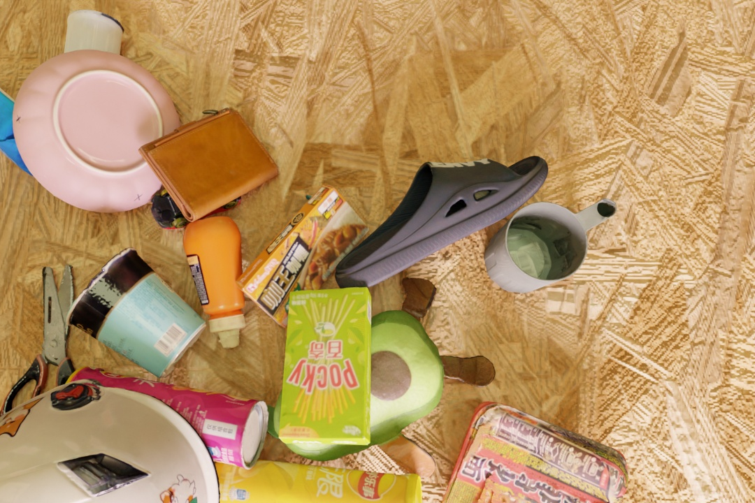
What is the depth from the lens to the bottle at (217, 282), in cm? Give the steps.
Opposite edges: (216, 215), (224, 348)
Actual span across the line of sight ≈ 15.1 cm
Apparent span = √((224 − 216)² + (348 − 215)²) = 133 px
Focal length ≈ 640 px
Distance from the camera = focal length × actual span / apparent span = 640 × 15.1 / 133 = 72.7 cm
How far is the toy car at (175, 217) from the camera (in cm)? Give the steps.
Opposite edges: (153, 196), (235, 206)
Actual span across the line of sight ≈ 9.8 cm
Apparent span = √((235 − 153)² + (206 − 196)²) = 83 px
Distance from the camera = focal length × actual span / apparent span = 640 × 9.8 / 83 = 75.6 cm
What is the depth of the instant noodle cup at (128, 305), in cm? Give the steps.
Opposite edges: (91, 279), (181, 356)
Actual span across the line of sight ≈ 13.0 cm
Apparent span = √((181 − 91)² + (356 − 279)²) = 118 px
Distance from the camera = focal length × actual span / apparent span = 640 × 13.0 / 118 = 70.5 cm
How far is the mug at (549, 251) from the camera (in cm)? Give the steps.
Opposite edges: (605, 199), (511, 292)
Actual span across the line of sight ≈ 14.4 cm
Apparent span = √((605 − 511)² + (292 − 199)²) = 132 px
Distance from the camera = focal length × actual span / apparent span = 640 × 14.4 / 132 = 69.8 cm
